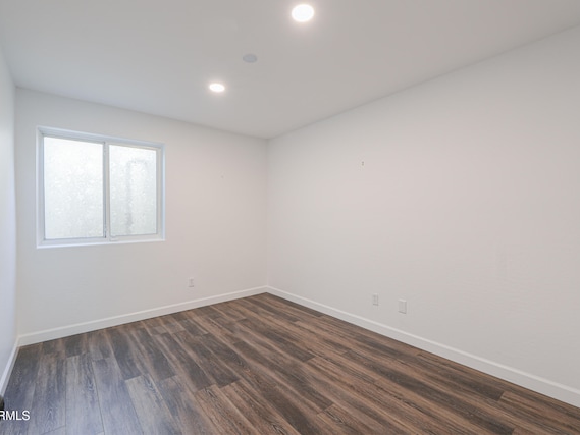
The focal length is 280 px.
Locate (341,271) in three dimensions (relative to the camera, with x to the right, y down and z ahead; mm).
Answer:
(642, 671, 3494)

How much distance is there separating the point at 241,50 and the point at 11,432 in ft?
9.66

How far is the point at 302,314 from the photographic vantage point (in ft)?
12.0

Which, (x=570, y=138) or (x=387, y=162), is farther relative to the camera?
(x=387, y=162)

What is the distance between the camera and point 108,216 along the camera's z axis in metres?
3.30

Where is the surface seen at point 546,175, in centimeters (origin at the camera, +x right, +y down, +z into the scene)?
(184, -30, 205)

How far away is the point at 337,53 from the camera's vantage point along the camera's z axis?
7.23ft

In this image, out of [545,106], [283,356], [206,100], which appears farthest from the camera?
[206,100]

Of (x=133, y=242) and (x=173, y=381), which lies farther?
(x=133, y=242)

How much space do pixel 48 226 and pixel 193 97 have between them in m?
2.09

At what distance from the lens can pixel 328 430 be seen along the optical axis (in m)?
1.71

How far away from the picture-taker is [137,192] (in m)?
3.53

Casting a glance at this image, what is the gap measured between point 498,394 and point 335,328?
1.52 meters

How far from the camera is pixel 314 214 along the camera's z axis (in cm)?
386

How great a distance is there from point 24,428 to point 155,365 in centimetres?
86

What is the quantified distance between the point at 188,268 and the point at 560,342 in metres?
3.75

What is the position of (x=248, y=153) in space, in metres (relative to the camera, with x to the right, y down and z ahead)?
(-0.67, -1.03, 4.45)

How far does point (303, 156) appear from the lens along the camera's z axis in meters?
4.02

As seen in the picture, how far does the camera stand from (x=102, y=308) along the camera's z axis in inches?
124

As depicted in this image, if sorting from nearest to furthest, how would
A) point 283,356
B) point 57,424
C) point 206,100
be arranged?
point 57,424 < point 283,356 < point 206,100

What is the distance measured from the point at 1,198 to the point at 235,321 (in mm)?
2460

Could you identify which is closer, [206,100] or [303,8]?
[303,8]

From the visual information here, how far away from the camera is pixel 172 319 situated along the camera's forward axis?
344cm
